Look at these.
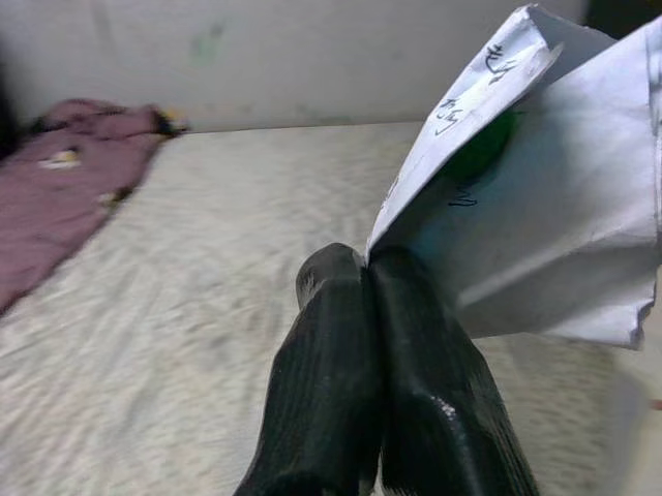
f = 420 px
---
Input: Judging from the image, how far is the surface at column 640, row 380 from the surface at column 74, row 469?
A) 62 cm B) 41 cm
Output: A) 62 cm
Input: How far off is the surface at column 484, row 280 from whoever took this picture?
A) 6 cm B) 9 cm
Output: B) 9 cm
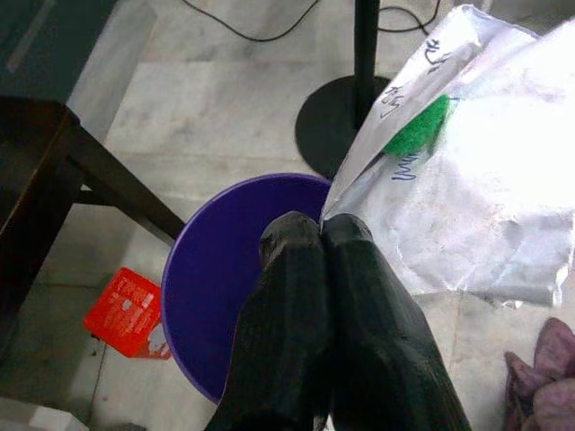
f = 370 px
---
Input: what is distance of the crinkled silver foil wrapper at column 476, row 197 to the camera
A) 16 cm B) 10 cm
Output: B) 10 cm
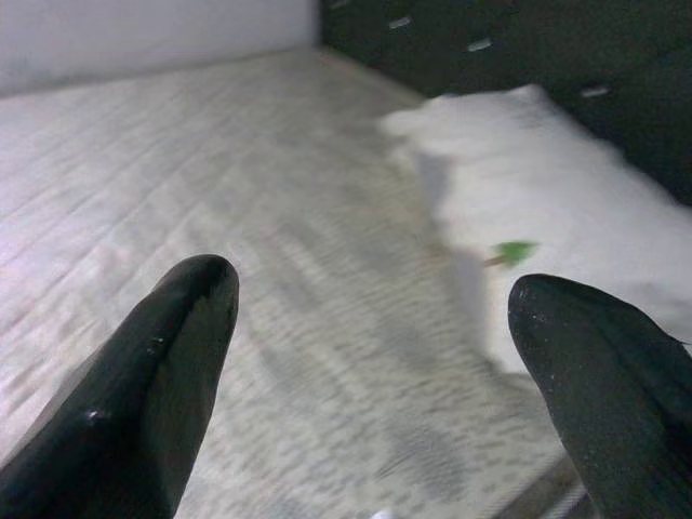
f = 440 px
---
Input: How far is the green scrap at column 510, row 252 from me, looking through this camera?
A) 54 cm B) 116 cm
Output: A) 54 cm
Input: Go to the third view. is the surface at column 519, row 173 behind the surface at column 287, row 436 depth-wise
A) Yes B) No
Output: A) Yes
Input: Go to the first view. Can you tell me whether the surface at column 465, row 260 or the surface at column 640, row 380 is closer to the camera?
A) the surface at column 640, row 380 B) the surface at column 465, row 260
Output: B) the surface at column 465, row 260
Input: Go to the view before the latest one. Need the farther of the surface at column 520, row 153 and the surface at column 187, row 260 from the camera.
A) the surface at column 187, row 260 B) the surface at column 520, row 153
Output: A) the surface at column 187, row 260
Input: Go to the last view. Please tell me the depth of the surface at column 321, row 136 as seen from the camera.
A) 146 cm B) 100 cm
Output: B) 100 cm
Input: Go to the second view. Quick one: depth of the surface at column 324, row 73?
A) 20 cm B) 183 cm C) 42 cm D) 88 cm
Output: D) 88 cm
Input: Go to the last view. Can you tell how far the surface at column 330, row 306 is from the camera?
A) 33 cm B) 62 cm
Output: B) 62 cm
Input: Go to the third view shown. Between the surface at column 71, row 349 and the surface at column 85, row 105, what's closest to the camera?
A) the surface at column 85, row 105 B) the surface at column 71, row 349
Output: B) the surface at column 71, row 349
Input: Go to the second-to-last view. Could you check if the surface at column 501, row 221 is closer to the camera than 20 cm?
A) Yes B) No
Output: A) Yes
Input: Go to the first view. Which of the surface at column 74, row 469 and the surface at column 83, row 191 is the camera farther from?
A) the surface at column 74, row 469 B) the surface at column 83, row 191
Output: B) the surface at column 83, row 191
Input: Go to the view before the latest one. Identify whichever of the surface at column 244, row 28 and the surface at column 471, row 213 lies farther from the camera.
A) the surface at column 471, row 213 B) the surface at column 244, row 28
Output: B) the surface at column 244, row 28
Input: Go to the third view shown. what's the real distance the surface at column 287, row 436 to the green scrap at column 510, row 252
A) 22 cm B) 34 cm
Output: B) 34 cm
